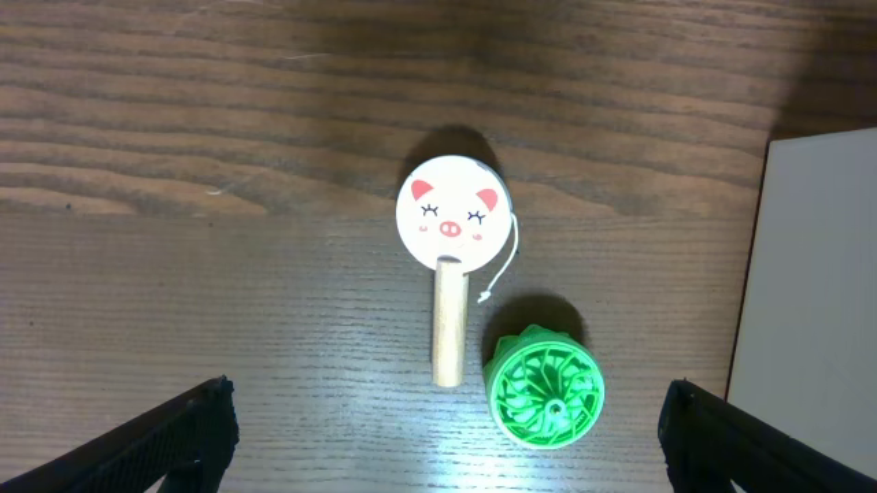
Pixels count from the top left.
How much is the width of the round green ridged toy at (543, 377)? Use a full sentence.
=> The true width of the round green ridged toy at (543, 377) is 5.1 centimeters.
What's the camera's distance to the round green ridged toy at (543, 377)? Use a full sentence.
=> The round green ridged toy at (543, 377) lies at roughly 19.0 centimeters from the camera.
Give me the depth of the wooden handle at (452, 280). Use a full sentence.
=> The wooden handle at (452, 280) sits 19.1 centimeters from the camera.
